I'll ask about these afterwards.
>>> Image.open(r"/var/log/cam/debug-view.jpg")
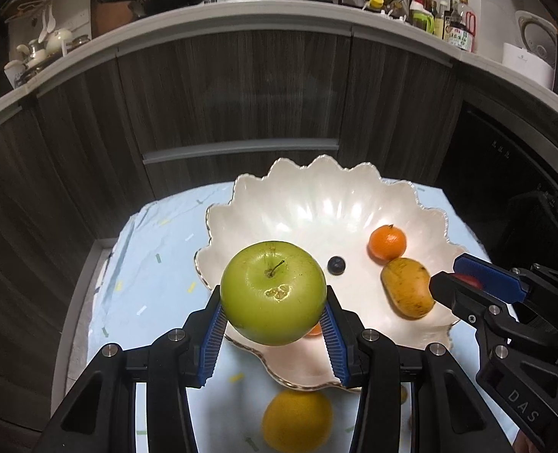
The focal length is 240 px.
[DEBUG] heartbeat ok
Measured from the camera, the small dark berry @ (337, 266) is 25.0 cm away.
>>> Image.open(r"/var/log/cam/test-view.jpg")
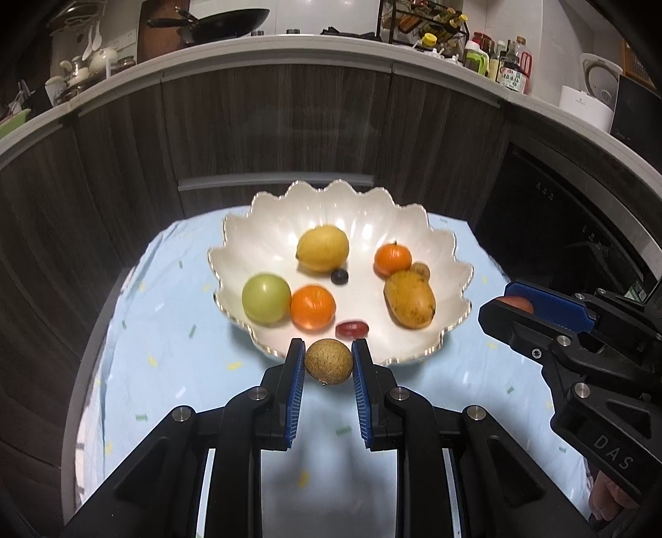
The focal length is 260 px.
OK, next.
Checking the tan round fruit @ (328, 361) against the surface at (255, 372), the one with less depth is the tan round fruit @ (328, 361).
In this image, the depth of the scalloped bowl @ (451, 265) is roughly 27.7 cm.
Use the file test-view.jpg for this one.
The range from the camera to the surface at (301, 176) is 65.9 cm.
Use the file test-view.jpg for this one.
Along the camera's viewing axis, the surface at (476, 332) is 26.9 cm out.
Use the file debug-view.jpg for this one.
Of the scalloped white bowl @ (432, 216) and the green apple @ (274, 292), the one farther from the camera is the scalloped white bowl.
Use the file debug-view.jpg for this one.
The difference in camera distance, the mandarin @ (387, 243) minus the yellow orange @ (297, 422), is 12.9 cm.
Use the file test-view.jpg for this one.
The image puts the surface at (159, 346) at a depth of 22.2 cm.
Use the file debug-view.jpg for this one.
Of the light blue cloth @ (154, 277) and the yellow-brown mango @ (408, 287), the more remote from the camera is the light blue cloth.
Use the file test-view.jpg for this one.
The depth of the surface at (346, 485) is 15.8 cm.
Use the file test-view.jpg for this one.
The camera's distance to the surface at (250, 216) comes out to 30.2 cm.
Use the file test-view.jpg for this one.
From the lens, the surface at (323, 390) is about 21.9 cm away.
